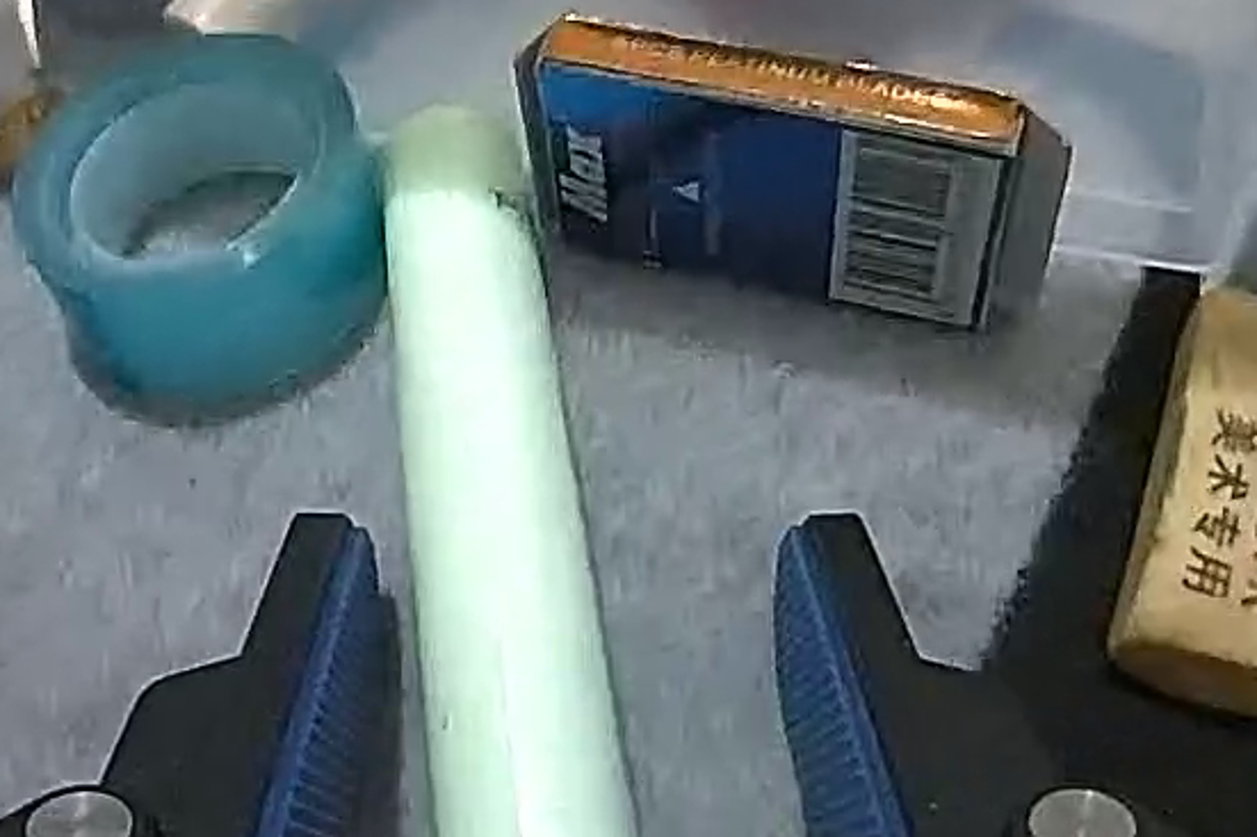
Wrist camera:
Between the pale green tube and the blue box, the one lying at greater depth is the blue box.
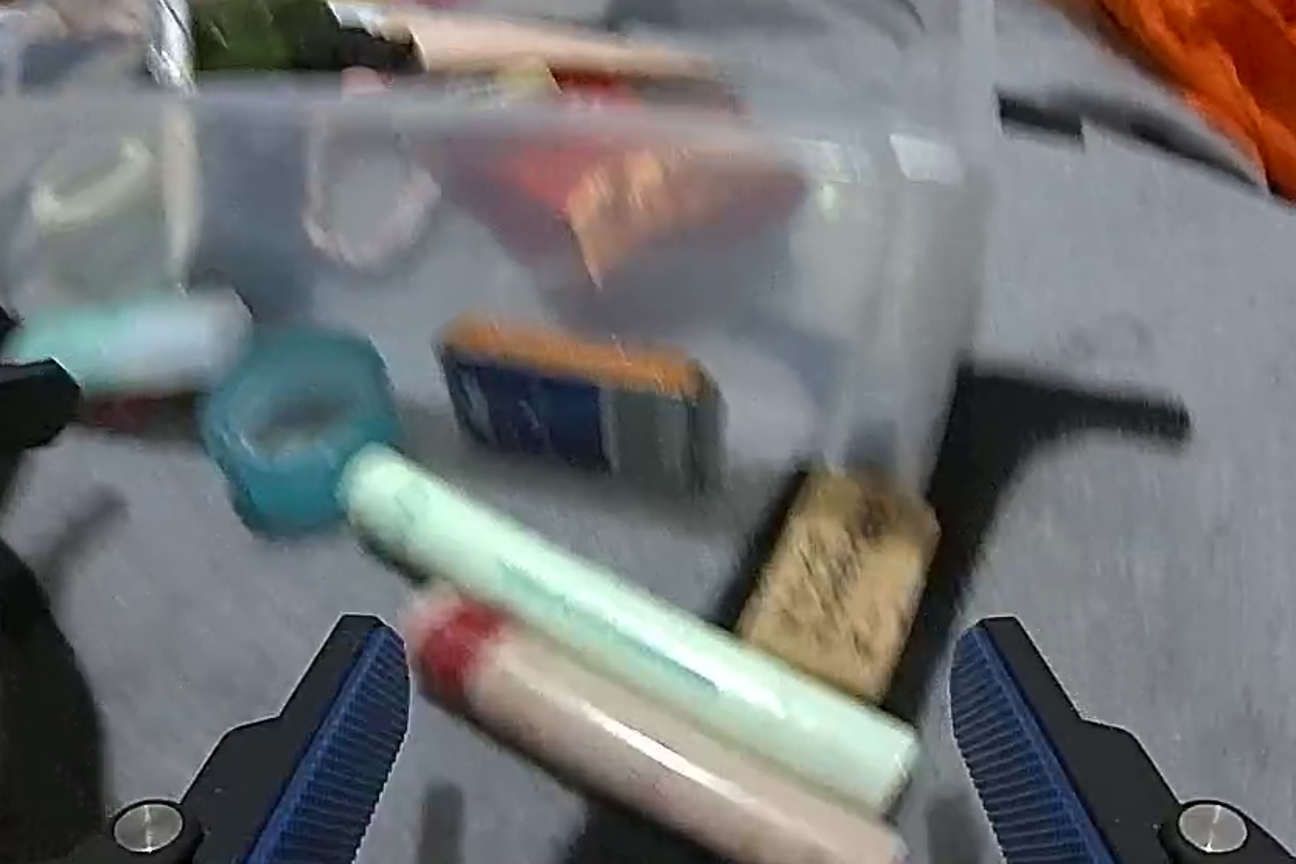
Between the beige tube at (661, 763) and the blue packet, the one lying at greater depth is the blue packet.
